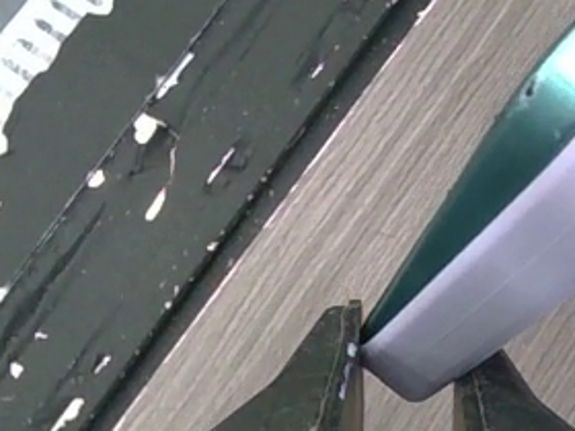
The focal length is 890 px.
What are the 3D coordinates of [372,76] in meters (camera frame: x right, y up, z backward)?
(0.040, 0.063, -0.403)

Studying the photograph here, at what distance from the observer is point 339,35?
40.3 centimetres

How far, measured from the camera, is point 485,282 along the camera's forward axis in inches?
4.31

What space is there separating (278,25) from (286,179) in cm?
6.9

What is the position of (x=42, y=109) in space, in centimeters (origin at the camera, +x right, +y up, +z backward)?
(-10.2, 4.5, -39.9)

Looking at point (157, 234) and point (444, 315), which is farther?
point (157, 234)

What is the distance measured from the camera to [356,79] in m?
0.40

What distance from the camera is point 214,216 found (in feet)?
1.30

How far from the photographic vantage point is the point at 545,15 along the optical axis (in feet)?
1.32

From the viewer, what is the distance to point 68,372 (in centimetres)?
38.9

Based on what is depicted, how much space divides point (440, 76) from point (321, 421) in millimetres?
322

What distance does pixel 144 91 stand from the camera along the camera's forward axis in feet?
1.31

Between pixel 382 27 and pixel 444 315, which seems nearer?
pixel 444 315

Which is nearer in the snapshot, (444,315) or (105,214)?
(444,315)

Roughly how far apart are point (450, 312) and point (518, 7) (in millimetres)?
320

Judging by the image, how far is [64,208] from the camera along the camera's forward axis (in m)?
0.39

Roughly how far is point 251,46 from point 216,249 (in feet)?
0.30

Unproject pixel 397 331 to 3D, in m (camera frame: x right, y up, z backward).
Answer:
(0.015, -0.016, -0.121)

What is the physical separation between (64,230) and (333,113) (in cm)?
12.6

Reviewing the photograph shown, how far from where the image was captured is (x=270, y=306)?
0.39 meters

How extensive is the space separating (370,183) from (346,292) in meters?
0.05
